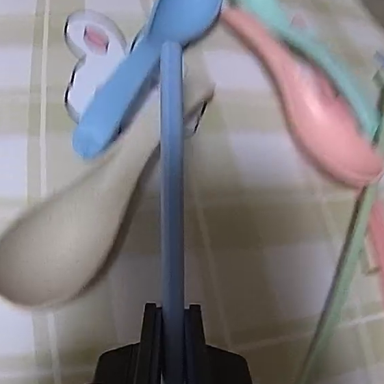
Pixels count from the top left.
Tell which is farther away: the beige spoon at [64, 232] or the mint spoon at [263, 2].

The mint spoon

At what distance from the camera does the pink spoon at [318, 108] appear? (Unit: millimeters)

217 mm

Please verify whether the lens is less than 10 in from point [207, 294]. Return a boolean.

True

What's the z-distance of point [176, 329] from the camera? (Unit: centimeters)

12.0 cm

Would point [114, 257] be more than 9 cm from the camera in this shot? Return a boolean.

True

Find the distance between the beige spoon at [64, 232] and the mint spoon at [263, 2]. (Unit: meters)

0.205 m

